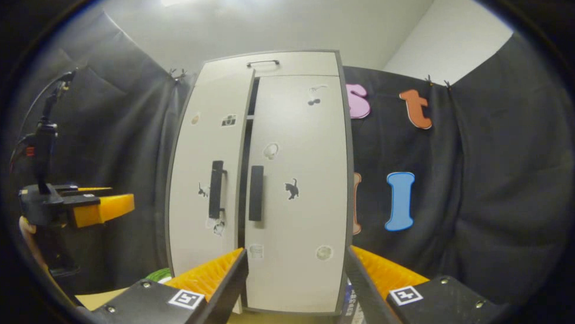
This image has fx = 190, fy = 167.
Q: please estimate depth for the small box at (348, 310)
A: Looks like 34.7cm.
Q: Camera-to-point at (319, 294) range?
A: Around 35.9cm.
Q: How far into the scene is the point at (282, 224), counting from the camera?
A: That's 41.6cm.
Q: Measure the point at (367, 55) to the small box at (348, 310), straight line.
A: About 268.3cm, straight-line.
Q: How far is the point at (282, 224) from the point at (185, 141)?
A: It comes to 39.0cm.
Q: Identify the one closer to the camera: the point at (312, 174) or the point at (228, 70).
A: The closer one is the point at (312, 174).
